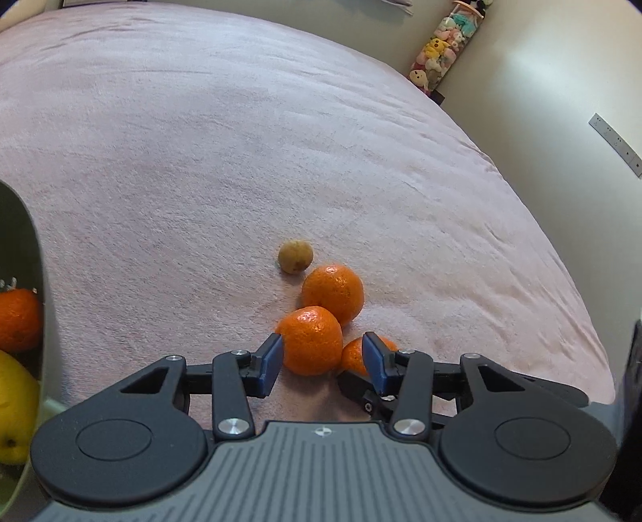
Give me the range from the camera to the spot at (332, 323). Use mm. Leave out the unit. 190
Is the spot at (473, 368) nearer to the camera than the small brown fruit near (295, 256), or the other way round? spot at (473, 368)
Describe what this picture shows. A black and grey gripper is over a pale pink cloth-covered surface with several oranges and a small round brown fruit, next to a green container of fruit.
The spot at (424, 206) — depth, in mm? Leave out the unit. 405
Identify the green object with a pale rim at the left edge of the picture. It is a green bowl-like container holding fruit.
Checking: how far is the spot at (474, 225) from my camera right now, in mm? Leave out the unit. 450
